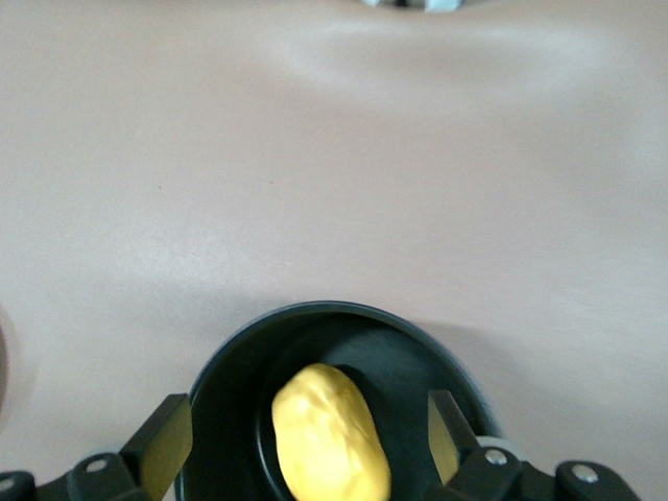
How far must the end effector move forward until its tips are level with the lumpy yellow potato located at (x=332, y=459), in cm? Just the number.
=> 5.1
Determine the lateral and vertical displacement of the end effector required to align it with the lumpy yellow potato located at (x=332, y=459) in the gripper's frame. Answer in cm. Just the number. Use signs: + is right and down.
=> [0.9, 6.1]
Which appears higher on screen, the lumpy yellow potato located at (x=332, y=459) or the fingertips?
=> the fingertips
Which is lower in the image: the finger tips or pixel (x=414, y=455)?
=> pixel (x=414, y=455)
